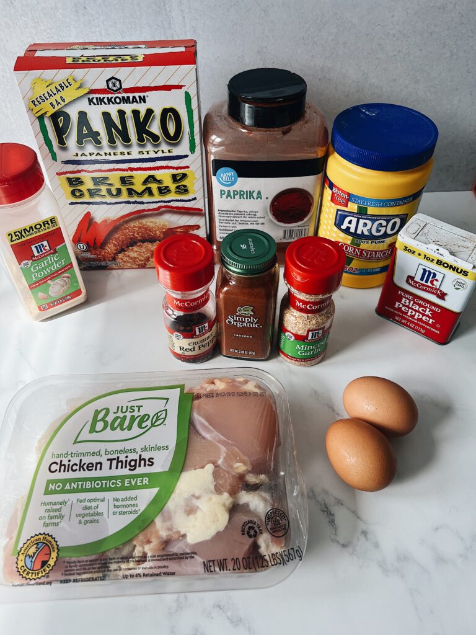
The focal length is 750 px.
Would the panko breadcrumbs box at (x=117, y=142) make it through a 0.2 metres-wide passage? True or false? true
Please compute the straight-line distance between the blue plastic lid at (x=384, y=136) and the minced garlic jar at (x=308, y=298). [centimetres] 15.9 centimetres
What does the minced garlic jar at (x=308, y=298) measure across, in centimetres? 3.9 centimetres
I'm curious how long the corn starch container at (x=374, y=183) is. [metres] 0.158 metres
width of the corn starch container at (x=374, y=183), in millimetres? 83 millimetres
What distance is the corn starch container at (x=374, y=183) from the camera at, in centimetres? 62.0 centimetres
